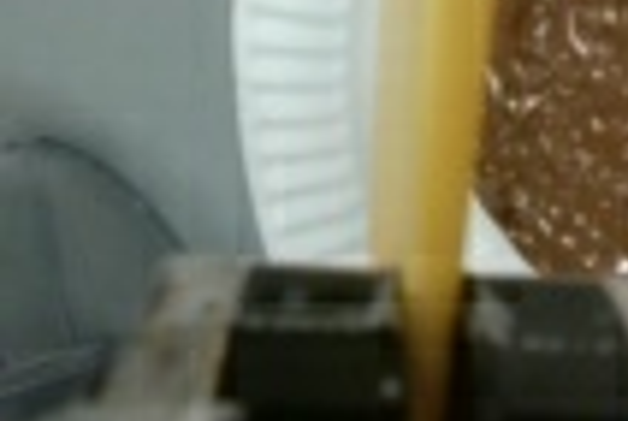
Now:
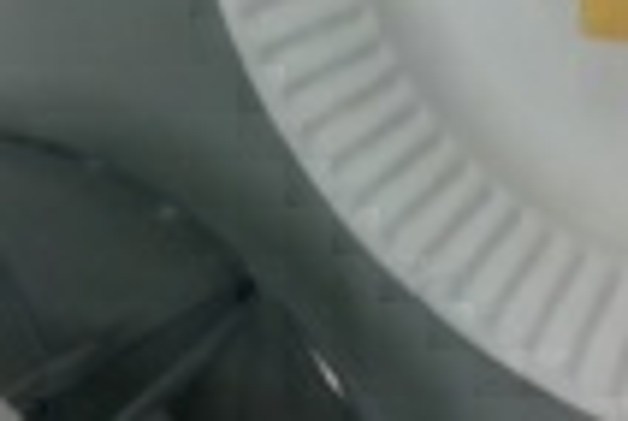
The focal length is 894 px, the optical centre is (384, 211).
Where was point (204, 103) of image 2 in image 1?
[227, 179]
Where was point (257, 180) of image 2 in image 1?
[252, 255]
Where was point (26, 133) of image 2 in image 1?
[98, 156]
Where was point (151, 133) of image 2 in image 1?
[184, 188]
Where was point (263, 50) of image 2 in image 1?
[261, 161]
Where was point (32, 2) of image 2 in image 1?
[125, 58]
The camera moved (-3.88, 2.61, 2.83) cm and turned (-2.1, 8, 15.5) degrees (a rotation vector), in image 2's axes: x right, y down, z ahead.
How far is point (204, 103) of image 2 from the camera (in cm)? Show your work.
In image 1: (227, 179)
Lens distortion: small
Without the rotation = (227, 179) rotated by (2.1, -8, -15.5) degrees = (88, 207)
Parallax in x = 88 - 204 = -116 px
Pixels from centre = 88 - 384 = -296 px
Depth = (focal length * move right - pixels from centre * move ahead) / parallax = (894 * (-3.88) - (-296) * 2.83) / (-116) = (-3468.72 - (-837.68)) / (-116) = -2631.04 / (-116) = 22.7 cm
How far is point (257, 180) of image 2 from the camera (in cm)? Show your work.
In image 1: (252, 255)
Lens distortion: small
Without the rotation = (252, 255) rotated by (2.1, -8, -15.5) degrees = (136, 275)
Parallax in x = 136 - 257 = -121 px
Pixels from centre = 136 - 384 = -248 px
Depth = (focal length * move right - pixels from centre * move ahead) / parallax = (894 * (-3.88) - (-248) * 2.83) / (-121) = (-3468.72 - (-701.84)) / (-121) = -2766.88 / (-121) = 22.9 cm
